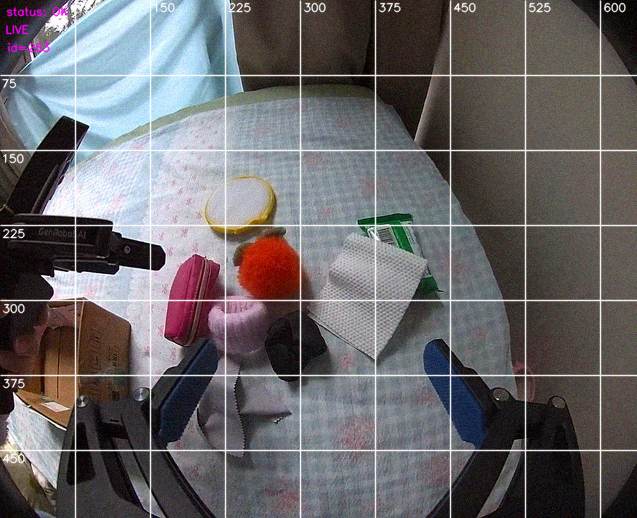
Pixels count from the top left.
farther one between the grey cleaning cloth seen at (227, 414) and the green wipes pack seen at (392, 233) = the green wipes pack
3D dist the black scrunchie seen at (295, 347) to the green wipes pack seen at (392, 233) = 17 cm
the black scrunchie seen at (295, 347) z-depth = 23 cm
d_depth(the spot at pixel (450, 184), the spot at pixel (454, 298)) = 29 cm
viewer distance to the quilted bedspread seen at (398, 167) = 37 cm
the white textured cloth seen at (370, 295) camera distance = 26 cm
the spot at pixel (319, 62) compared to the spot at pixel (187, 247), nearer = the spot at pixel (187, 247)
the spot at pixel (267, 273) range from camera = 24 cm
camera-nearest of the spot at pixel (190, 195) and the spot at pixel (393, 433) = the spot at pixel (393, 433)
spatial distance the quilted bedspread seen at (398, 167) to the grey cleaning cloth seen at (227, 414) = 43 cm
